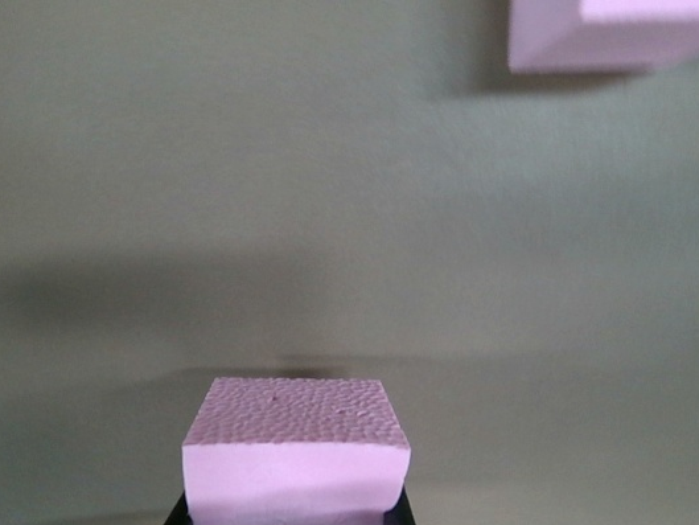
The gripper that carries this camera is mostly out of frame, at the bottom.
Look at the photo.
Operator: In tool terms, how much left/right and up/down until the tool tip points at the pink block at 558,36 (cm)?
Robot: 8.2cm to the right, 14.7cm up
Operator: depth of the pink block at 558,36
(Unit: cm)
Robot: around 15.7cm
